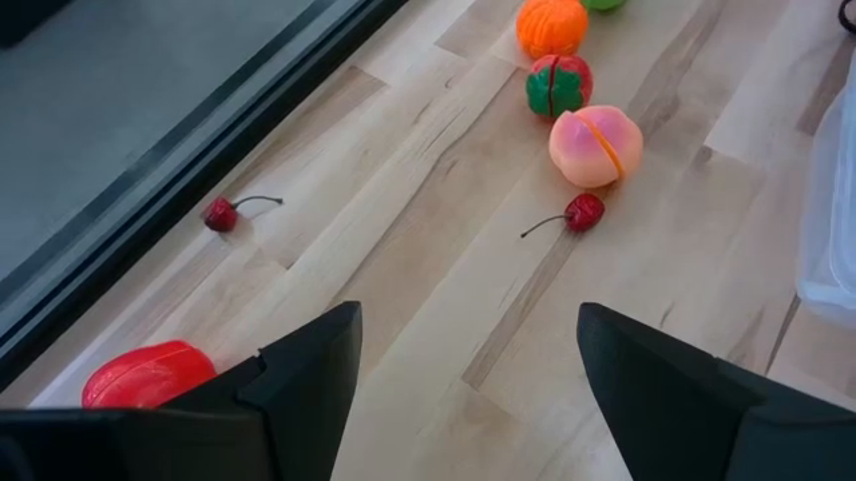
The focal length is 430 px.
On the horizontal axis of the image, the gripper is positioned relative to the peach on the left.
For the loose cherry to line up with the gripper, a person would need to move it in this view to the right.
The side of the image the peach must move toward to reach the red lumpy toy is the left.
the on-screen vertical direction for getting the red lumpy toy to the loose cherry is up
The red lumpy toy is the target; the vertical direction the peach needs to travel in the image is down.
